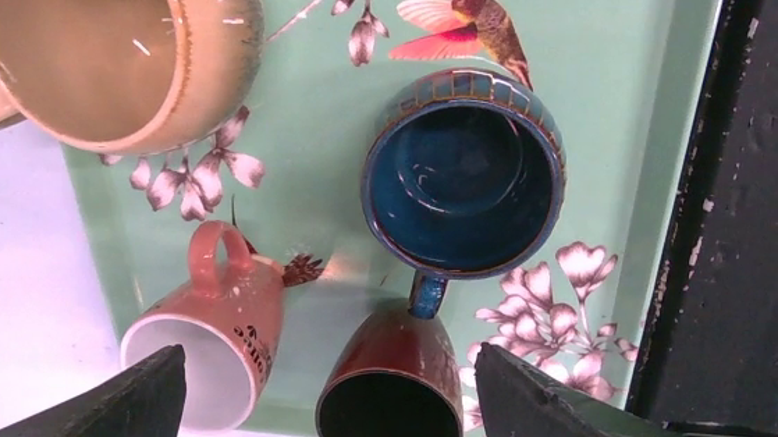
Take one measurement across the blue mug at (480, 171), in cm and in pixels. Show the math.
Actual size ~ 8.0 cm
Endpoints: (369, 226), (559, 133)
Apparent size = sqrt((559 - 369)**2 + (226 - 133)**2) = 212 px
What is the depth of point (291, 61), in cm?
26.3
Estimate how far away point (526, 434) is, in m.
0.11
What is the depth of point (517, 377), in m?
0.12
